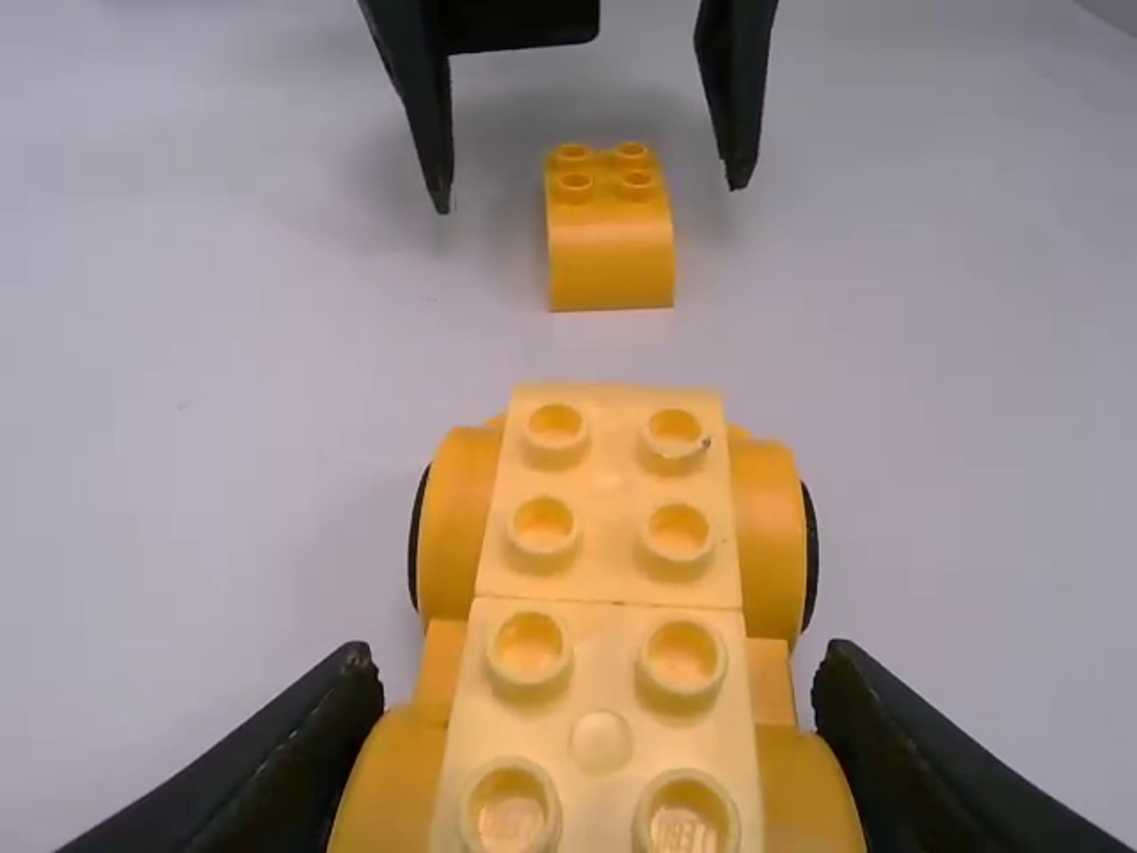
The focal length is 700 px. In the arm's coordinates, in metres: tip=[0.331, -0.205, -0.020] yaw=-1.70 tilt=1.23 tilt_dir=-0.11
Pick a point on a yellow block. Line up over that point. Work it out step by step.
Yellow block: pixel (610, 507)
Spot straight below the gripper: (587, 684)
Offset right in the image ≈ 0.004 m
Offset up in the image ≈ 0.014 m
Image right, in the arm's axes = (cos(yaw), sin(yaw)) = (cos(-1.70), sin(-1.70)) = (-0.129, -0.992)
Image up, in the arm's axes = (-sin(yaw), cos(yaw)) = (0.992, -0.129)
Move = offset right × image right + offset up × image up = 0.004 × (-0.129, -0.992) + 0.014 × (0.992, -0.129) = (0.013, -0.006) m
Goal = tip + move = (0.331, -0.205) + (0.013, -0.006) = (0.344, -0.211) m
Length of the move = √(0.013² + (-0.006)²) = 0.014 m
Lined up before moving (within 0.02 m)? 0.014 < 0.02, so yes
